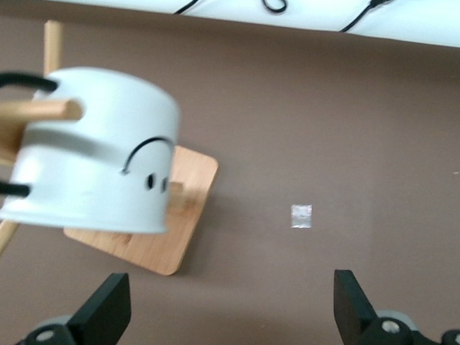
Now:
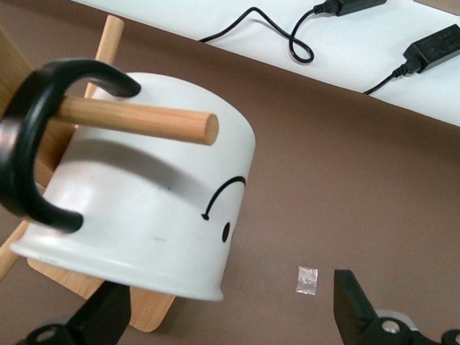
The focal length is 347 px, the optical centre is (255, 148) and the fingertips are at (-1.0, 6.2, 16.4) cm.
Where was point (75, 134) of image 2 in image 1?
[25, 126]
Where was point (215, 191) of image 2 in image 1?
[131, 152]
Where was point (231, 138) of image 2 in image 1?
[140, 107]
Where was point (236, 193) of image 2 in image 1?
[156, 150]
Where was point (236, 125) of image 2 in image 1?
[144, 97]
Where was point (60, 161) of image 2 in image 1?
[18, 148]
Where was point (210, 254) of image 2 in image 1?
[135, 199]
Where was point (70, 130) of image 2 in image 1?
[12, 125]
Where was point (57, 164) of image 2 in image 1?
[17, 151]
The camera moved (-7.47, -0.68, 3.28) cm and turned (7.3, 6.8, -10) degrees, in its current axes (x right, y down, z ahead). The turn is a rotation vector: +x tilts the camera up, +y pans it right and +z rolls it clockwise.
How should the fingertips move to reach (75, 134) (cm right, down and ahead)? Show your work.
Match in image 1: (25, 126)
Lens distortion: small
Without the rotation = (25, 126) rotated by (-7.3, -6.8, 10) degrees = (-33, 123)
Shift in x = -33 - 75 = -108 px
Pixels from centre = -33 - 255 = -288 px
Depth = (focal length * move right - pixels from centre * move ahead) / shift = (347 * (-7.47) - (-288) * 3.28) / (-108) = (-2592.09 - (-944.64)) / (-108) = -1647.45 / (-108) = 15.3 cm
Right of the camera = (x - centre x) * depth / focal length = (75 - 255) * 15.3 / 347 = -7.9 cm
Down from the camera = (y - centre y) * depth / focal length = (134 - 148) * 15.3 / 347 = -0.6 cm
From the fingertips = (right, down, depth) - fingertips = (-7.9, -0.6, 15.3) - (-1.0, 6.2, 16.4) = (-6.9, -6.8, -1.1) cm
Between the fingers? no
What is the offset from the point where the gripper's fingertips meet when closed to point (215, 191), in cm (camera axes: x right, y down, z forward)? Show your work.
Match in image 1: (131, 152)
Lens distortion: small
Without the rotation = (131, 152) rotated by (-7.3, -6.8, 10) degrees = (79, 171)
Shift in x = 79 - 215 = -136 px
Pixels from centre = 79 - 255 = -176 px
Depth = (focal length * move right - pixels from centre * move ahead) / shift = (347 * (-7.47) - (-176) * 3.28) / (-136) = (-2592.09 - (-577.28)) / (-136) = -2014.81 / (-136) = 14.8 cm
Right of the camera = (x - centre x) * depth / focal length = (215 - 255) * 14.8 / 347 = -1.7 cm
Down from the camera = (y - centre y) * depth / focal length = (191 - 148) * 14.8 / 347 = 1.8 cm
From the fingertips = (right, down, depth) - fingertips = (-1.7, 1.8, 14.8) - (-1.0, 6.2, 16.4) = (-0.7, -4.4, -1.6) cm
Between the fingers? no
